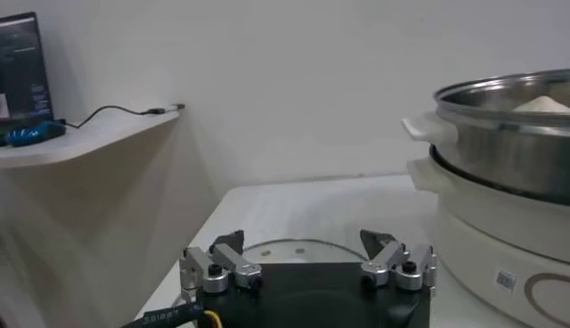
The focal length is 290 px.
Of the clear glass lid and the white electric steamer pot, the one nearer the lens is the white electric steamer pot.
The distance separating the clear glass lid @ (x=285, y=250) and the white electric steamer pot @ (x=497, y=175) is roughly 12in.
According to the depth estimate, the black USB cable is 28in from the camera.
